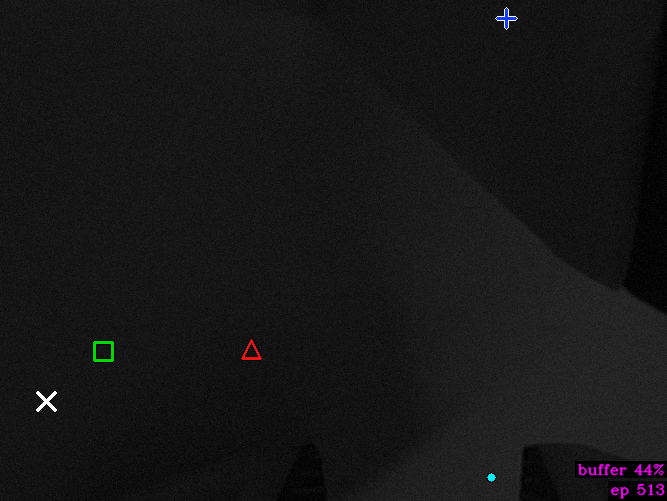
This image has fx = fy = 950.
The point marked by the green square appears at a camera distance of 8 cm.
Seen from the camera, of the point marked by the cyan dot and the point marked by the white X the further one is the point marked by the cyan dot.
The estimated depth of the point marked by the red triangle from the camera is 9 cm.
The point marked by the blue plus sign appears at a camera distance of 6 cm.
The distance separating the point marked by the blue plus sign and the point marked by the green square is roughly 5 cm.
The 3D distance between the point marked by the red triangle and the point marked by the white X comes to 2 cm.
